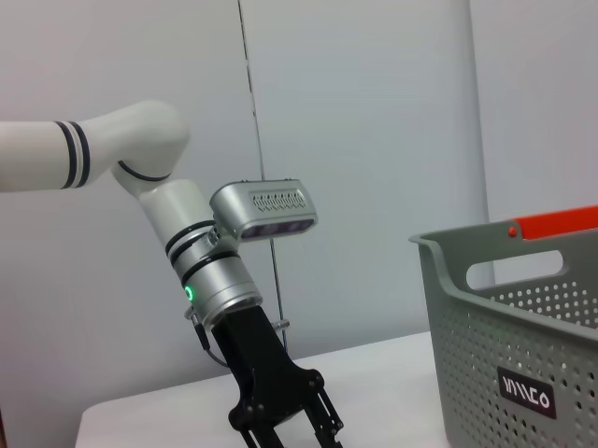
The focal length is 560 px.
Measured from the camera, the spot at pixel [551, 173] is 31 inches away.
The spot at pixel [493, 161] is more remote from the camera than the spot at pixel [184, 203] by 13 inches.
Comparing the spot at pixel [456, 267] and the spot at pixel [297, 175], the smaller distance from the camera belongs to the spot at pixel [456, 267].
